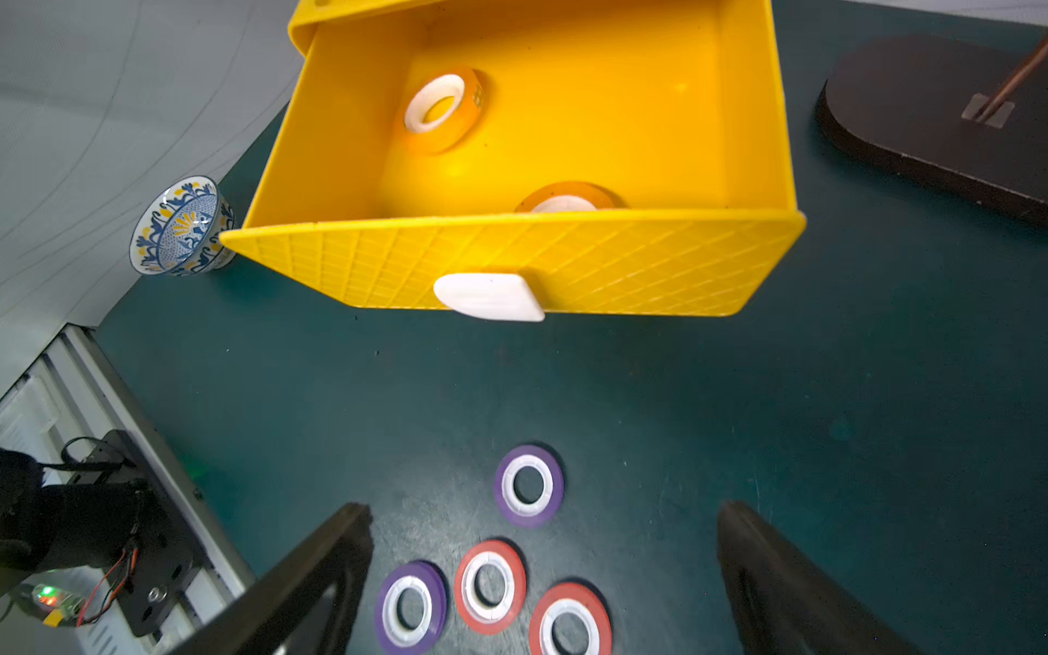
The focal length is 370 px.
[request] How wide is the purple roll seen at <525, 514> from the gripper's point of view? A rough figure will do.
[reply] Roughly 5 centimetres.
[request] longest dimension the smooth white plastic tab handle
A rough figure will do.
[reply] Looks like 3 centimetres.
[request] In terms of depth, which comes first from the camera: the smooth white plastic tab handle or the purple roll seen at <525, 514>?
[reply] The smooth white plastic tab handle, it seems.
